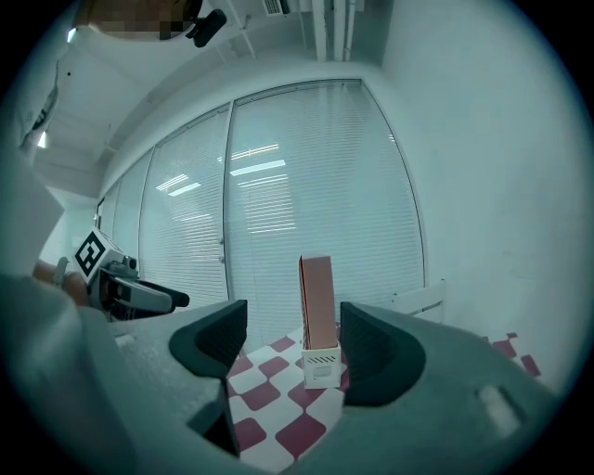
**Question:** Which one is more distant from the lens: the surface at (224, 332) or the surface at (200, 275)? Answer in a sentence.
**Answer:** Ranking the surface at (224, 332) and the surface at (200, 275) by depth, the farther comes out as the surface at (200, 275).

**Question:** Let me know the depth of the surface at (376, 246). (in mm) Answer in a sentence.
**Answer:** The distance between the lens and the surface at (376, 246) is 638mm.

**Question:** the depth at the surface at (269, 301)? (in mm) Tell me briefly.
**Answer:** The surface at (269, 301) appears at a camera distance of 709mm.

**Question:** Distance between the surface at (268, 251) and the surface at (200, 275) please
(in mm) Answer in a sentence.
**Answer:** The vector from the surface at (268, 251) to the surface at (200, 275) has a length of 492mm.

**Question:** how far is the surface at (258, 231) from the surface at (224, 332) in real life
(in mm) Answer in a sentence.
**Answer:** The distance from the surface at (224, 332) to the surface at (258, 231) is 718mm.

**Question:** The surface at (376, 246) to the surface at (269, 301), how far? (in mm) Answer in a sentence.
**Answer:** The vector from the surface at (376, 246) to the surface at (269, 301) has a length of 627mm.

